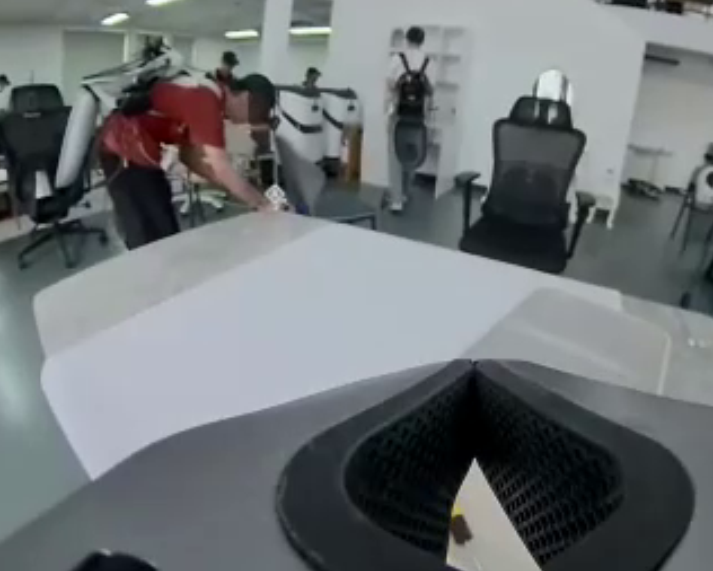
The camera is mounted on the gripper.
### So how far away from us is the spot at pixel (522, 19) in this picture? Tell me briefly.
Close to 2.36 m.

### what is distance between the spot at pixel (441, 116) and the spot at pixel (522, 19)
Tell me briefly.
Approximately 1.33 m.

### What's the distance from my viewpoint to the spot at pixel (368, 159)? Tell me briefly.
Approximately 3.67 m.

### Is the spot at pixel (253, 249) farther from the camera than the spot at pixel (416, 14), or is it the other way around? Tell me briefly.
Looks like the spot at pixel (416, 14).

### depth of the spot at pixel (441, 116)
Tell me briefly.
3.22 m or so.

